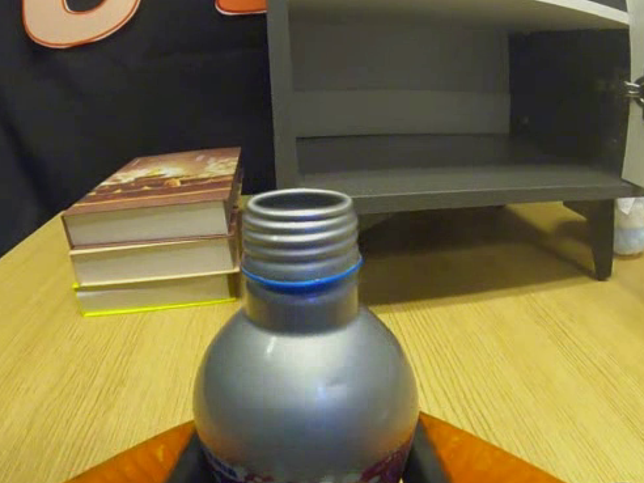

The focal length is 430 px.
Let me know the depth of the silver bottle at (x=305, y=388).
Approx. 9.3 cm
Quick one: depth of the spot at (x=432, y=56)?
Approx. 52.8 cm
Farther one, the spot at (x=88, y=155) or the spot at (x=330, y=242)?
The spot at (x=88, y=155)
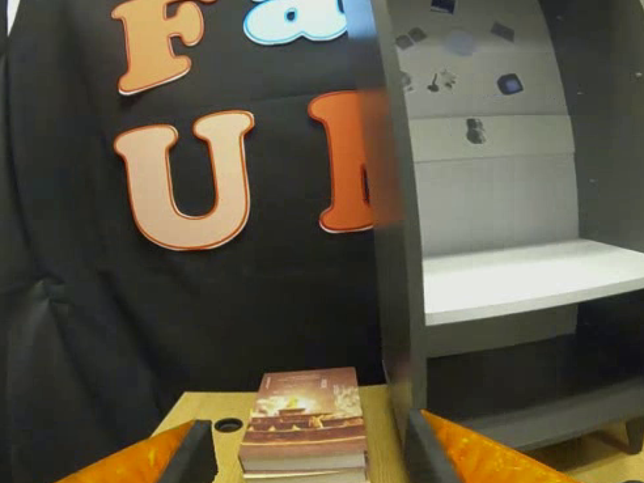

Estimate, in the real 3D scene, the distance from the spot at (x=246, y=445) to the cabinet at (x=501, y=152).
Approx. 64.1 cm
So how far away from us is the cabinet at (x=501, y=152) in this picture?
Approx. 64.5 cm
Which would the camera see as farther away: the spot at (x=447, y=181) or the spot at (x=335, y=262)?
The spot at (x=335, y=262)
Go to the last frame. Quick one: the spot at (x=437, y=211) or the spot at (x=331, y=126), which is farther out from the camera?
The spot at (x=331, y=126)
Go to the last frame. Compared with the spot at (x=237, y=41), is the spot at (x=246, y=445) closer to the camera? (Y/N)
Y
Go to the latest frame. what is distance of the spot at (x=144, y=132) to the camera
Approx. 84.5 cm
